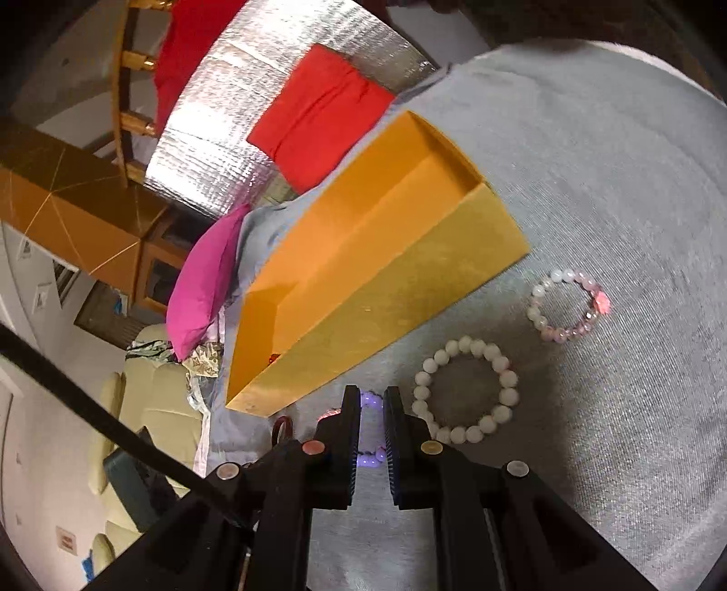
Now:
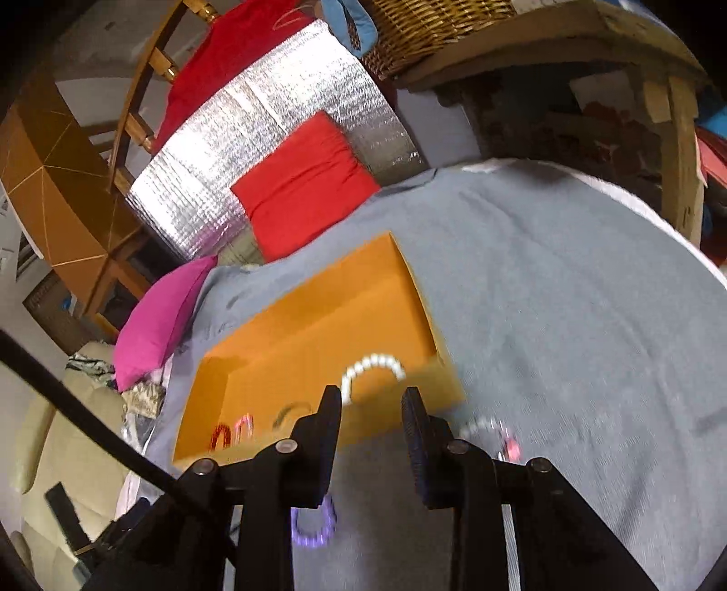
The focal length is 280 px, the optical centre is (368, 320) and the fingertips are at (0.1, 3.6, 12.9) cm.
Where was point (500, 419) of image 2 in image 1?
[579, 270]
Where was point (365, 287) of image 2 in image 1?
[399, 175]
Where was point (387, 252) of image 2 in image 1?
[412, 131]
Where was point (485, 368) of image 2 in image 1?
[545, 217]
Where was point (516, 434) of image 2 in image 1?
[602, 286]
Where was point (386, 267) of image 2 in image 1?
[417, 150]
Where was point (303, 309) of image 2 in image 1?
[342, 216]
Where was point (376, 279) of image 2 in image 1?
[411, 165]
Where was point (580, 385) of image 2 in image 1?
[659, 223]
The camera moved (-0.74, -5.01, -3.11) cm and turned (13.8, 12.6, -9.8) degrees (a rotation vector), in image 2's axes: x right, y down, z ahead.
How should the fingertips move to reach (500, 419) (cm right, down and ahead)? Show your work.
Same point in image 1: (579, 270)
Lens distortion: too large to triangulate
Estimated depth ~ 17.9 cm
Right of the camera ~ 9.6 cm
Down from the camera ~ 7.2 cm
Offset = (right, down, depth) - fingertips = (9.6, 7.2, 17.9) - (0.1, 3.6, 12.9) = (9.5, 3.6, 5.0) cm
Would closing now pinch that exact spot? no
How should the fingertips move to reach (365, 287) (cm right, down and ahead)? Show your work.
Same point in image 1: (399, 175)
Lens distortion: too large to triangulate
Estimated depth ~ 36.2 cm
Right of the camera = (x - centre x) * depth / focal length = (365 - 368) * 36.2 / 280 = -0.4 cm
Down from the camera = (y - centre y) * depth / focal length = (287 - 320) * 36.2 / 280 = -4.3 cm
Offset = (right, down, depth) - fingertips = (-0.4, -4.3, 36.2) - (0.1, 3.6, 12.9) = (-0.5, -7.9, 23.3) cm
Would closing now pinch that exact spot? no
